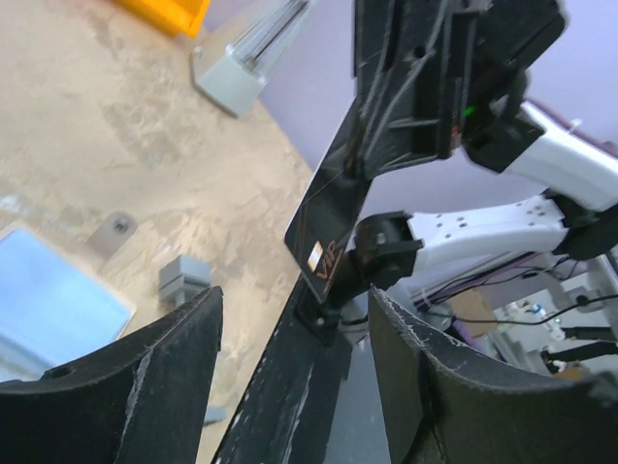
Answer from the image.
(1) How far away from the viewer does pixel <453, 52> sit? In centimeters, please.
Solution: about 23.1 centimeters
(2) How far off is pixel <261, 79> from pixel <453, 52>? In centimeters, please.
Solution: about 40.1 centimeters
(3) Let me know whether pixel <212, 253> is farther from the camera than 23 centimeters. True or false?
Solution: true
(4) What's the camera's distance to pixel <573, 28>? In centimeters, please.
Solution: about 57.9 centimeters
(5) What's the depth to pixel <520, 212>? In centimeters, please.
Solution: about 48.1 centimeters
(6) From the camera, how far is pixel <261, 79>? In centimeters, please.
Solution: about 57.7 centimeters
